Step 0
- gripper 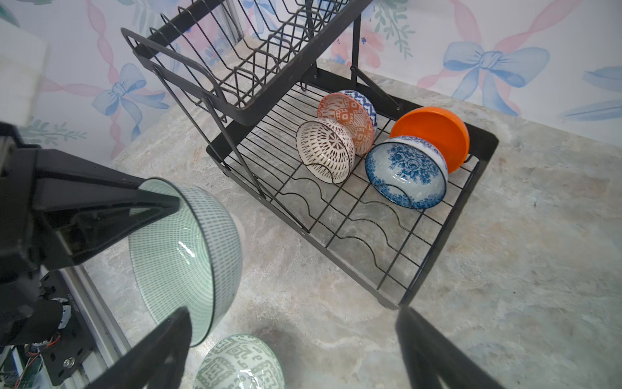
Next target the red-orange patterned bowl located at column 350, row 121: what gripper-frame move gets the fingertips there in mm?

Right 113 millimetres, up 17 millimetres and forward 378 millimetres.

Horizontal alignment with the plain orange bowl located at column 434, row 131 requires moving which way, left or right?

Right.

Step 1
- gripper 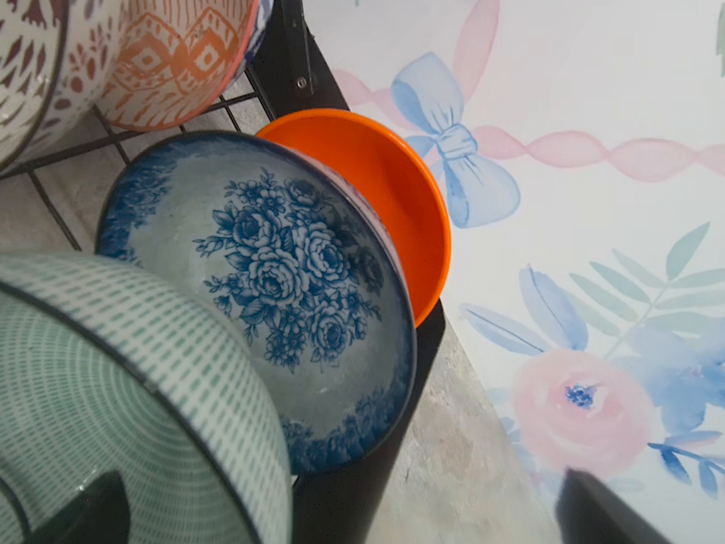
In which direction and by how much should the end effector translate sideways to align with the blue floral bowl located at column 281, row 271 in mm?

Left 26 millimetres.

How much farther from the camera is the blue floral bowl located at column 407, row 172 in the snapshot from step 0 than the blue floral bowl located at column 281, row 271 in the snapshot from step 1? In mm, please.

169 millimetres.

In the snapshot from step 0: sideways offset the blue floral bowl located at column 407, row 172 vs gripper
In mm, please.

Right 193 millimetres.

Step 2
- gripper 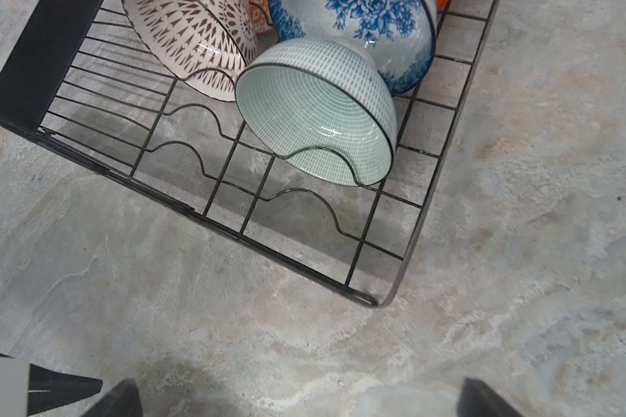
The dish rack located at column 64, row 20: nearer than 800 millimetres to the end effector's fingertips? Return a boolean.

True

